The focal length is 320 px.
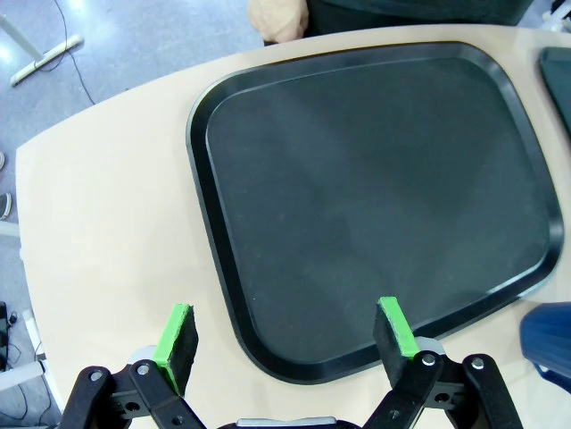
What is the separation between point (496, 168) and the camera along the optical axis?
268 millimetres

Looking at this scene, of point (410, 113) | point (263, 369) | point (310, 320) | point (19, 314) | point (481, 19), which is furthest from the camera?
point (19, 314)

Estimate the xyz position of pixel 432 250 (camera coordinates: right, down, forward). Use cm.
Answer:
(12.4, 2.6, 25.3)

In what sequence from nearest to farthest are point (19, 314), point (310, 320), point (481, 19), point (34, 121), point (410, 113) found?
point (310, 320) < point (410, 113) < point (481, 19) < point (19, 314) < point (34, 121)

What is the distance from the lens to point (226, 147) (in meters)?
0.26

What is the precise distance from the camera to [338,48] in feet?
0.93

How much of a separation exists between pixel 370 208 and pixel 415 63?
0.16 m

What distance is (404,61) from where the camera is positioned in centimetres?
27.9

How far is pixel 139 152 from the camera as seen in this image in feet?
0.85

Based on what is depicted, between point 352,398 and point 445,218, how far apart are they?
17.2 centimetres

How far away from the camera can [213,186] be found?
253mm

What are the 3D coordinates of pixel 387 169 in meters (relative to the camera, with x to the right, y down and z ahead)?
(0.087, -0.042, 0.262)

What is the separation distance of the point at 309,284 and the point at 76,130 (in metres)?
0.26

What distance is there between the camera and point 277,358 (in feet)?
0.77

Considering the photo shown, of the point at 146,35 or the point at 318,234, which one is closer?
the point at 318,234

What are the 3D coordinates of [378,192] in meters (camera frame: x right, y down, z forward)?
(0.077, -0.022, 0.259)

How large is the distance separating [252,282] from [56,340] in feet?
0.65

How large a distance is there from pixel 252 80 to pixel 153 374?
245 millimetres

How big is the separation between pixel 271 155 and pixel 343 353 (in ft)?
0.56

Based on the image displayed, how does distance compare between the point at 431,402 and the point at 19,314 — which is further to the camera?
the point at 19,314

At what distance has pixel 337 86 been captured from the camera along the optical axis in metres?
0.27

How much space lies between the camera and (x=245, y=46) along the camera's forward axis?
1219 millimetres

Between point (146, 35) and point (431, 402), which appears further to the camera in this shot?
point (146, 35)
